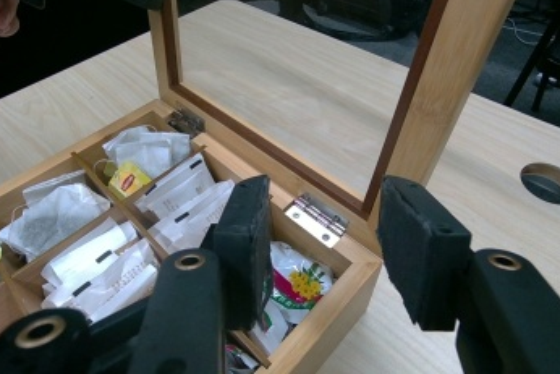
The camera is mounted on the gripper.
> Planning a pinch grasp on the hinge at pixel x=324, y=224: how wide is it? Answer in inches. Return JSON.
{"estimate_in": 0.7}
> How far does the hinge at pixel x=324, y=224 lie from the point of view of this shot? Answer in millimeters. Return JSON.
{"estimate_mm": 213}
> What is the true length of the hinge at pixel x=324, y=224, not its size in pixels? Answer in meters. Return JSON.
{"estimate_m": 0.038}
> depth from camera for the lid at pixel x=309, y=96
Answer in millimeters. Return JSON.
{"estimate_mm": 209}
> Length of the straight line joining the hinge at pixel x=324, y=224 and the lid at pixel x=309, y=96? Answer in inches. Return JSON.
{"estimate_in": 3.0}
